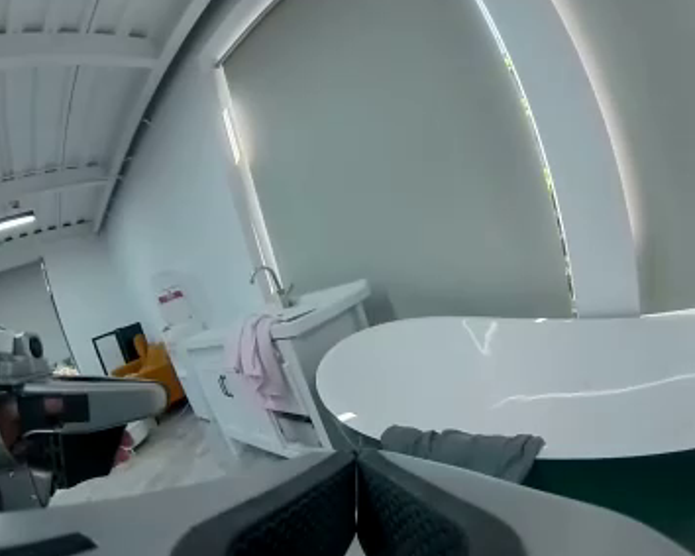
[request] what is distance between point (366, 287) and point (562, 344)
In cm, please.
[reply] I'd say 78.4 cm.
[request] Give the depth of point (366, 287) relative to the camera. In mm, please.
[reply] Close to 1270 mm.
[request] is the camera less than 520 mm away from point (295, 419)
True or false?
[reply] False
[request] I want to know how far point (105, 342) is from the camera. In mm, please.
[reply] Depth: 3532 mm.
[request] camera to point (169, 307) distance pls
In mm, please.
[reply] Looks like 2243 mm.
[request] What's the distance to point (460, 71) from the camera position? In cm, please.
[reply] Roughly 100.8 cm from the viewpoint.
